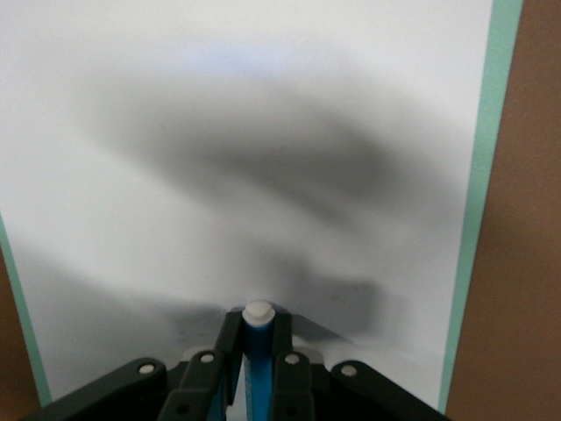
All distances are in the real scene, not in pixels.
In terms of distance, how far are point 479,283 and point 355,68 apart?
0.108 meters

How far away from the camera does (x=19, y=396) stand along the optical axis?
194mm

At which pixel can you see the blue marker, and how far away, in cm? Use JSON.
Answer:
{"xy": [256, 374], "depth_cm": 15.2}

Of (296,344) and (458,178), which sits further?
(296,344)

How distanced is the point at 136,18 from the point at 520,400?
0.245 metres

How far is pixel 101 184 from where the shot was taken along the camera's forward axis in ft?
0.497

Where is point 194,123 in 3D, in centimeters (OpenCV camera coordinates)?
(-3.7, -3.7, 14.0)

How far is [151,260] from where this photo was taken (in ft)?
0.525

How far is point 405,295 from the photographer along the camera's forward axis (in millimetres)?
154

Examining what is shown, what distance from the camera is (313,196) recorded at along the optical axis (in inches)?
5.69

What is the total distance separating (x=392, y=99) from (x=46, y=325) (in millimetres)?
202

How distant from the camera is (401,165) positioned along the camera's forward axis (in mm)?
138

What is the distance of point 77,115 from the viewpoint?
0.471 feet

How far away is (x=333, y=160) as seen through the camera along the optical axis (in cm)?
13.9

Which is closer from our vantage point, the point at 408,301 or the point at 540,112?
the point at 540,112

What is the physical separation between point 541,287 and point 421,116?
9.5 cm

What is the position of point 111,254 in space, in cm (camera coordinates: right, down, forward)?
(-8.2, 2.0, 16.1)
